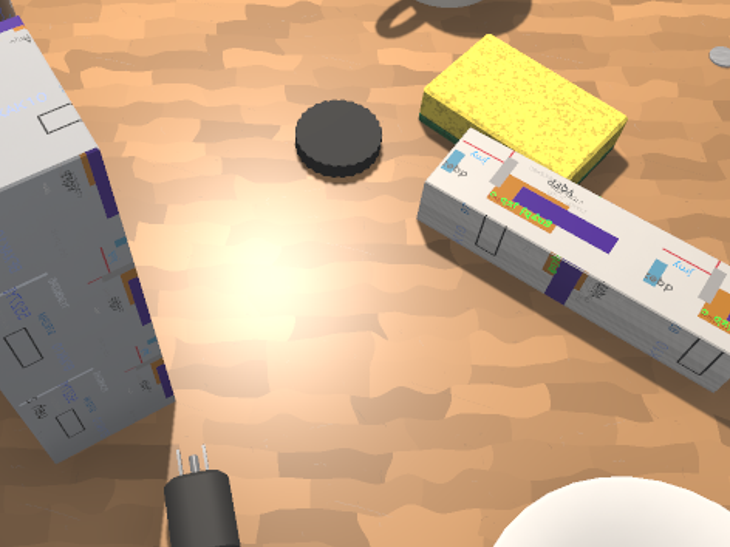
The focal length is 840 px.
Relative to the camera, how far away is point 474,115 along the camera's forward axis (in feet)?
1.719

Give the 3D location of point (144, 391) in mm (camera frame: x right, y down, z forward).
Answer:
(-111, 60, 413)

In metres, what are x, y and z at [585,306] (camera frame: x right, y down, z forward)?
(0.123, 0.019, 0.481)

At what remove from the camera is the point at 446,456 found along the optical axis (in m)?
0.440

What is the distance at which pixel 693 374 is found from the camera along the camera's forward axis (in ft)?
1.539

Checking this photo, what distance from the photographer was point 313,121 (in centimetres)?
53.7

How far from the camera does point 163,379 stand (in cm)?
41.4

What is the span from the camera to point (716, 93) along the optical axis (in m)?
0.589

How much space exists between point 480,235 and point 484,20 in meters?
0.202

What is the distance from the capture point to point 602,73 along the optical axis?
23.31 inches

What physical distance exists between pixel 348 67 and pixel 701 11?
0.866 feet

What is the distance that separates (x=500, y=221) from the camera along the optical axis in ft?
1.551

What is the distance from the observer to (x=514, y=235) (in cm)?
47.2

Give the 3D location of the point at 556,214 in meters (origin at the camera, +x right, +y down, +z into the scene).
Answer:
(0.106, -0.033, 0.478)
